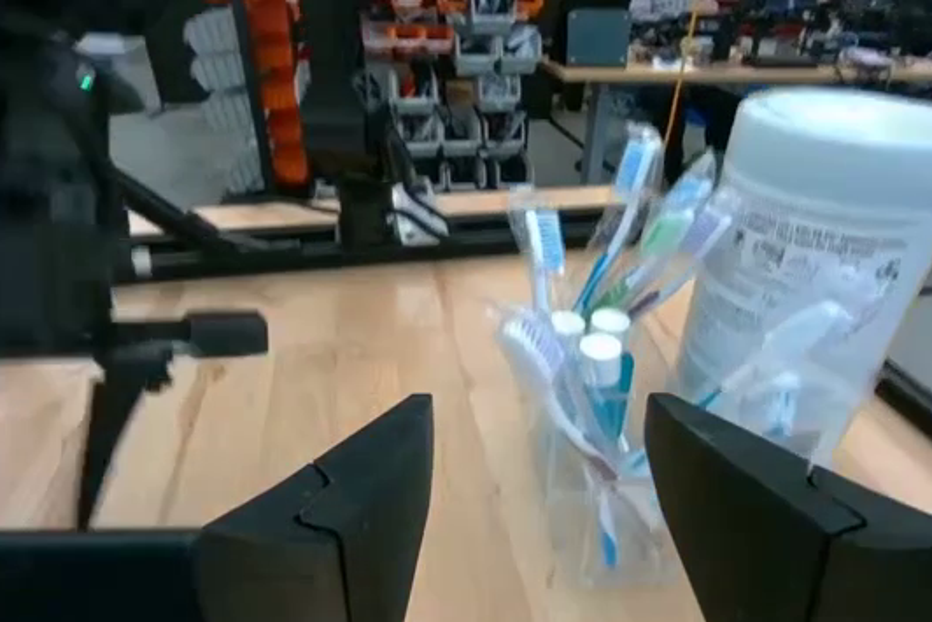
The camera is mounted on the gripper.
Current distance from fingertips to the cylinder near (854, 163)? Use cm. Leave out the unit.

20.6

